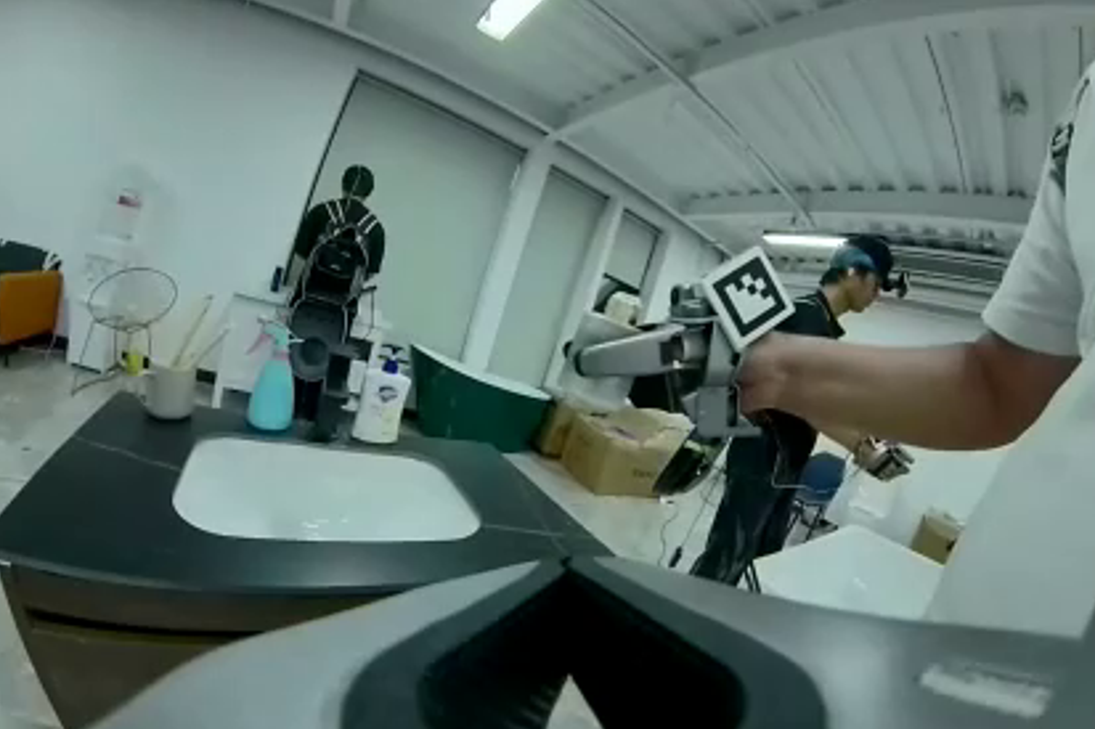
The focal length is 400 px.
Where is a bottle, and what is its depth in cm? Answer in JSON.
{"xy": [385, 388], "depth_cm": 75.0}
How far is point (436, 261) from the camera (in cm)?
331.9
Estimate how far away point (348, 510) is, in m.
0.53
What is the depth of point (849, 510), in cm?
312.6
